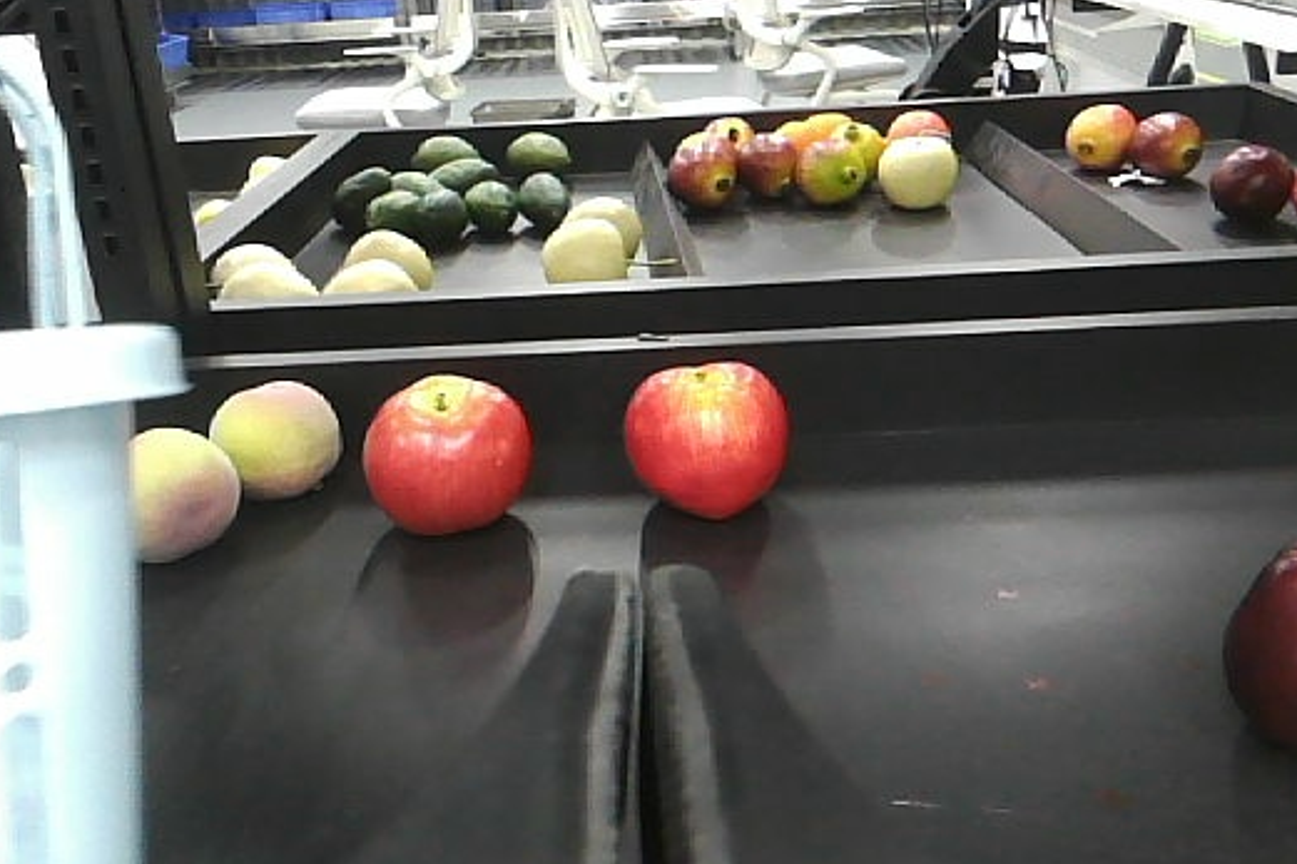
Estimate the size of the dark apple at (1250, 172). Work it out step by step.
Physical size ≈ 7.4 cm
Opposite edges: (1250, 145), (1250, 222)
Size in pixels = 222 − 145 = 77 px
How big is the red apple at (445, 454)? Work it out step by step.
Physical size ≈ 9.7 cm
Opposite edges: (364, 454), (531, 454)
Size in pixels = 531 − 364 = 167 px
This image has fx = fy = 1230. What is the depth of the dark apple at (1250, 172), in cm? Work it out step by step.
Depth = focal length × physical size ÷ size in pixels = 1230 × 7.4 ÷ 77 = 118.2 cm
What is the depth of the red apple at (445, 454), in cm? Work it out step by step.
Depth = focal length × physical size ÷ size in pixels = 1230 × 9.7 ÷ 167 = 71.4 cm
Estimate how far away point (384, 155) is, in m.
1.575
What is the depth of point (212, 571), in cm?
71.3
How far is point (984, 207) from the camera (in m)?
1.349
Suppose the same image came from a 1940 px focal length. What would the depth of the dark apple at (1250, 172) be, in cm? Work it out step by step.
Depth = focal length × physical size ÷ size in pixels = 1940 × 7.4 ÷ 77 = 186.4 cm
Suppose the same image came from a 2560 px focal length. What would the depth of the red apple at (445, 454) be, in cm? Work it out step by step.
Depth = focal length × physical size ÷ size in pixels = 2560 × 9.7 ÷ 167 = 148.7 cm
